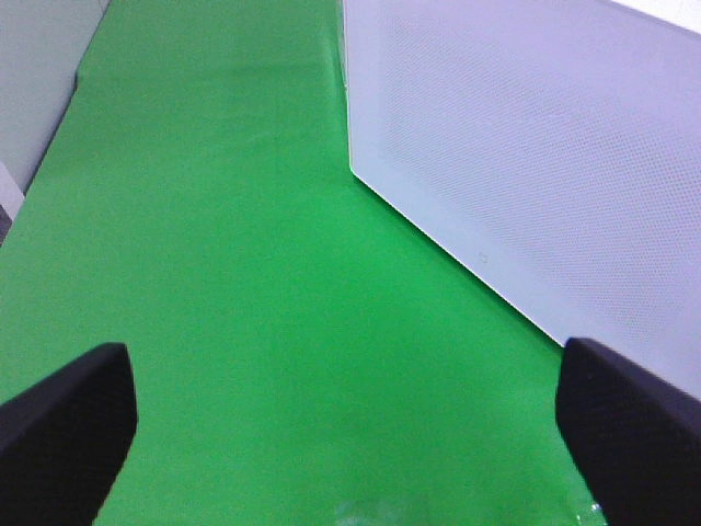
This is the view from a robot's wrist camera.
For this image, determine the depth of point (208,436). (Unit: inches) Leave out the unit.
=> 15.2
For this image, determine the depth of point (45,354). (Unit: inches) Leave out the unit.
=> 17.3
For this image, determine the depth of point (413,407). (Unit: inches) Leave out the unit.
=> 15.6
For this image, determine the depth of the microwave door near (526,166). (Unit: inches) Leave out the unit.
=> 13.9
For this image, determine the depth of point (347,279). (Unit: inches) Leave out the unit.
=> 18.8
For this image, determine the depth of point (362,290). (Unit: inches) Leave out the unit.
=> 18.4
